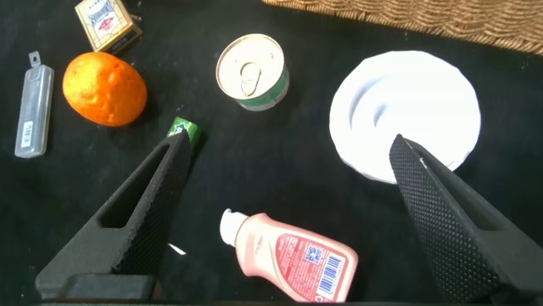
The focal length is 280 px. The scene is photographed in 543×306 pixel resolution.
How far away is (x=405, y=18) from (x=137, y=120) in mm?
297

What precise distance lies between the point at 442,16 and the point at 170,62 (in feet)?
0.919

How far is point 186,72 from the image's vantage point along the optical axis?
1.038 ft

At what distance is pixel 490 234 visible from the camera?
0.075 meters

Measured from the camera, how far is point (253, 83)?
0.817 feet

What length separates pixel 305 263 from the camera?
205 millimetres

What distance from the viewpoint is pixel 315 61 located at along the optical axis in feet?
0.892

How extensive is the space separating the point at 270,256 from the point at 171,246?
4.38 inches

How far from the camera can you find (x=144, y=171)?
0.098 m

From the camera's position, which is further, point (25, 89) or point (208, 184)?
point (25, 89)

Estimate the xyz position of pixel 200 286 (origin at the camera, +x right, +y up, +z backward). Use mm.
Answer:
(-63, -119, -250)

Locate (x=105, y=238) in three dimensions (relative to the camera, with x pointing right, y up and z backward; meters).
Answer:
(-0.045, -0.022, -0.075)

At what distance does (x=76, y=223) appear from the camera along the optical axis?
0.306 meters

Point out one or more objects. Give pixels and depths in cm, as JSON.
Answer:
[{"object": "pink bottle", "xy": [292, 260], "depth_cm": 20.8}]

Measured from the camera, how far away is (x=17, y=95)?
0.394 meters

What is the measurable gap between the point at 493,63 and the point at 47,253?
48.0 centimetres

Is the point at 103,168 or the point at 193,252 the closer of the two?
the point at 193,252

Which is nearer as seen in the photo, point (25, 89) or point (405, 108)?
point (405, 108)
